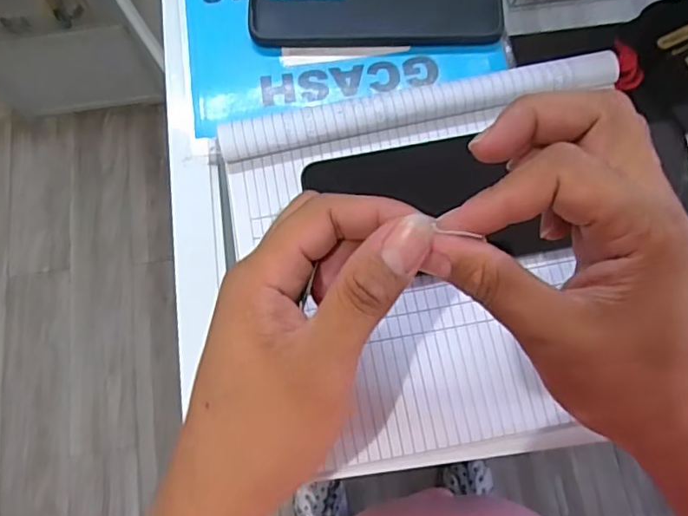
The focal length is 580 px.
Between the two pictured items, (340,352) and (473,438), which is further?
(473,438)

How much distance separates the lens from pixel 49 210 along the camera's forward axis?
58.48 inches

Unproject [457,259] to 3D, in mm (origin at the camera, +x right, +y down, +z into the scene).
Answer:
(43, 0, 219)

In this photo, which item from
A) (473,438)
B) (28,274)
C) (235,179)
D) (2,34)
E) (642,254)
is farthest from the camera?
(28,274)

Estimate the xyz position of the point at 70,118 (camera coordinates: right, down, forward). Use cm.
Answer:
(-72.4, -37.1, 152.5)

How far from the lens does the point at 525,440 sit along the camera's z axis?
1.039 ft

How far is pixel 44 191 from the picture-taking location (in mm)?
1496

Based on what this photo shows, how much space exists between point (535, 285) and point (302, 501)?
1147mm

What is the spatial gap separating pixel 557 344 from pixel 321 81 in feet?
0.803

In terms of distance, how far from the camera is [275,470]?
21.3 centimetres

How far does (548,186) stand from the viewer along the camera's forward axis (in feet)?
0.663

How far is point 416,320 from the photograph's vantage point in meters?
0.333

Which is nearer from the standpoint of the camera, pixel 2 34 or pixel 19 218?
pixel 2 34

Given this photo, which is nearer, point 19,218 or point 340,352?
point 340,352

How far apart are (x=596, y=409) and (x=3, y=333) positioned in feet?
4.885

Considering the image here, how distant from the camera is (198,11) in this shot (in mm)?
397

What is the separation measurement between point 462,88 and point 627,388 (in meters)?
0.209

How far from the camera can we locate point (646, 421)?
0.687ft

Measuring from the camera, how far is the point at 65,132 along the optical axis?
1524 mm

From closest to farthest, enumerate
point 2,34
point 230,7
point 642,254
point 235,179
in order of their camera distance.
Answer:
point 642,254
point 235,179
point 230,7
point 2,34

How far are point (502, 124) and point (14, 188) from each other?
1.562 m

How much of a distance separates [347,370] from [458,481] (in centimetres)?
116.7

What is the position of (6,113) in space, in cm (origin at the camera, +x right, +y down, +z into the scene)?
(-88.6, -38.1, 151.0)
